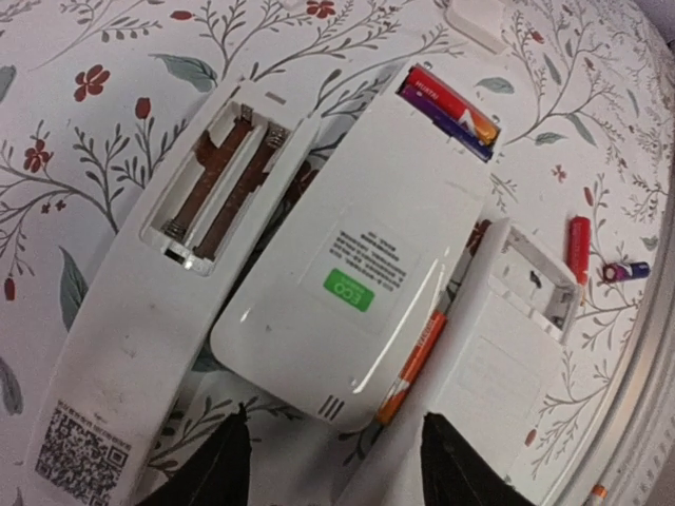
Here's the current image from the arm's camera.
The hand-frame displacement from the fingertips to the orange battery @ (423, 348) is 3 centimeters to the right, 1 centimeter up and 3 centimeters forward.
